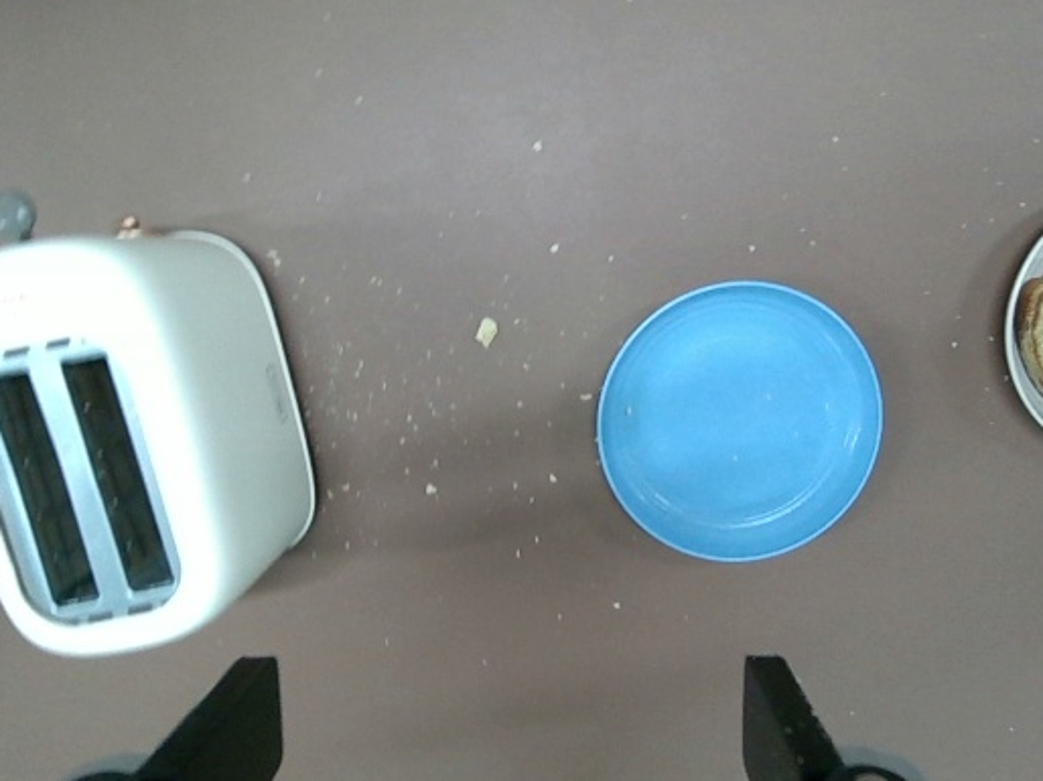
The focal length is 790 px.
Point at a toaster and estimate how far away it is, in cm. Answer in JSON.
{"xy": [114, 402], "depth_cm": 42.4}
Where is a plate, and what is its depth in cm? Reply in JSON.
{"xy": [741, 406], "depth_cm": 55.9}
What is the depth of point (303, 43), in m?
0.52
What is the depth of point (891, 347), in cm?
55.9
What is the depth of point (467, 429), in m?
0.56
